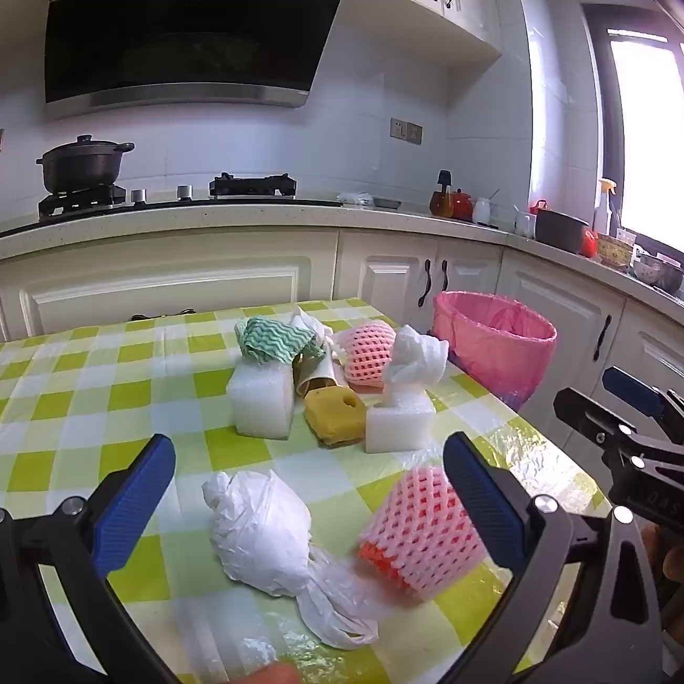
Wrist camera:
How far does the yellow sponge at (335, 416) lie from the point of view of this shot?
Relative to the camera, the yellow sponge at (335, 416) sits at a depth of 30.5 cm.
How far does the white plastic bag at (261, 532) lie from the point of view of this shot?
Relative to the camera, the white plastic bag at (261, 532) sits at a depth of 16.1 cm.
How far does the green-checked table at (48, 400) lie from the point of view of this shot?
Relative to the camera, the green-checked table at (48, 400) sits at a depth of 31.6 cm.
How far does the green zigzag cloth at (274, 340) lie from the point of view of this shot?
Relative to the camera, the green zigzag cloth at (274, 340) sits at a depth of 30.5 cm.
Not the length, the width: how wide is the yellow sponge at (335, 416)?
A gripper closing on the yellow sponge at (335, 416) needs an opening of about 6.0 cm.
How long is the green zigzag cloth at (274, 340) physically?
The object referred to as the green zigzag cloth at (274, 340) is roughly 8.2 cm long.
